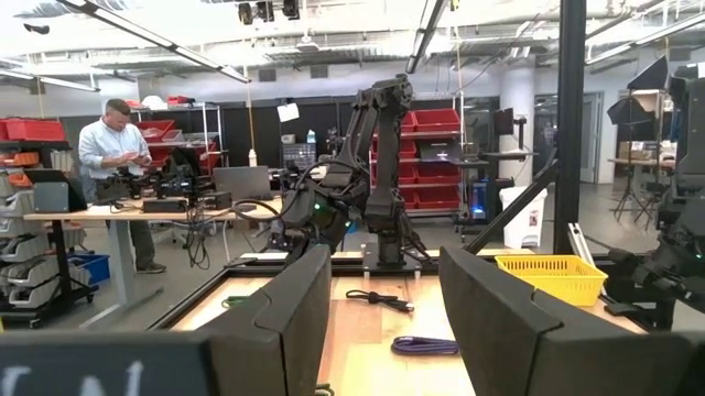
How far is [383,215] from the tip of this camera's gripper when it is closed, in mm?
626

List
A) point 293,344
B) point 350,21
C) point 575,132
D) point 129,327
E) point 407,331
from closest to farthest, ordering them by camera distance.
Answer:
point 293,344 → point 407,331 → point 575,132 → point 129,327 → point 350,21

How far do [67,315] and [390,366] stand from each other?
3.219m

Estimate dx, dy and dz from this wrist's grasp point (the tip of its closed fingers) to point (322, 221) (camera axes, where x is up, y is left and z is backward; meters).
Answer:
(-0.015, 0.066, -0.490)

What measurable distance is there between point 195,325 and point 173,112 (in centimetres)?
517.6

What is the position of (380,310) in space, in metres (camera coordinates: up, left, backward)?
(-0.190, -0.044, -0.619)

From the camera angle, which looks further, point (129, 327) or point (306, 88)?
point (306, 88)

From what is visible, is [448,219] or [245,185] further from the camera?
[448,219]

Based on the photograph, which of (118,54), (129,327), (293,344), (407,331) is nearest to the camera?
(293,344)

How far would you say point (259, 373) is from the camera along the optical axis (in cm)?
4.9

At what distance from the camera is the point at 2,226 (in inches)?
93.62

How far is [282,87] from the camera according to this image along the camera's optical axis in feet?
16.898

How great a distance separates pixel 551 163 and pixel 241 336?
2.671 ft

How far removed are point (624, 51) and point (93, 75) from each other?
271.68 inches

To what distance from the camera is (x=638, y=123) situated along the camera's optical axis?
3.871 m

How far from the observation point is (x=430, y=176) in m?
4.564

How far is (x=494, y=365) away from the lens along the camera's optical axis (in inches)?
2.95

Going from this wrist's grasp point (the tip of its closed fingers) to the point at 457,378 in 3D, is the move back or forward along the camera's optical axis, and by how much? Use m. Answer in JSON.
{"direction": "forward", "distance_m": 0.320}

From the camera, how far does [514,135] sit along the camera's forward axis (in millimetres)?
4349

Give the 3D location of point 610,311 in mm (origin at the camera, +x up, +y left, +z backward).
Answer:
(-180, -415, -574)

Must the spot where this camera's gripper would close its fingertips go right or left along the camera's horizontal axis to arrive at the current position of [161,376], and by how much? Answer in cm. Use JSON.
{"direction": "left", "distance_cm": 3.0}

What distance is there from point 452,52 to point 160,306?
176.44 inches

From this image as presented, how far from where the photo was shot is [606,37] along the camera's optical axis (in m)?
4.262

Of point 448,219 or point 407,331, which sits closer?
point 407,331

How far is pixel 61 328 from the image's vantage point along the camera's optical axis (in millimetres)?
2459

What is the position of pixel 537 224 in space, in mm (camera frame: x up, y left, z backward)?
(-208, -1597, -3124)

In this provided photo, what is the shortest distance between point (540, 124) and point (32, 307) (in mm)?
5307
